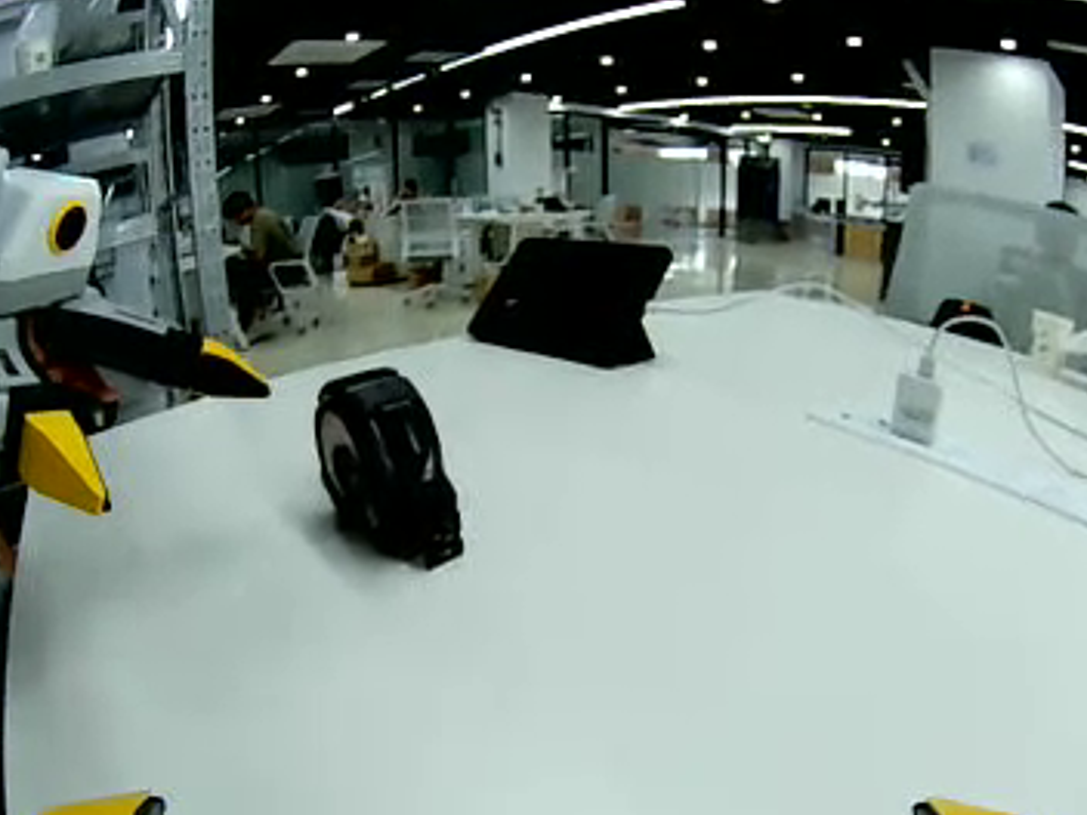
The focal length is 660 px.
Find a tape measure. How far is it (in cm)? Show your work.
Location: (384, 473)
Edge pixels: (354, 374), (411, 556)
Size in pixels = √((411 - 354)² + (556 - 374)²) = 191 px
Real size ≈ 9.7 cm
Distance from the camera = focal length × real size / size in pixels = 660 × 9.7 / 191 = 33.5 cm
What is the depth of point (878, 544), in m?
0.324
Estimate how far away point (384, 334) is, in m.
3.741
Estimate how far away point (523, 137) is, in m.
5.047
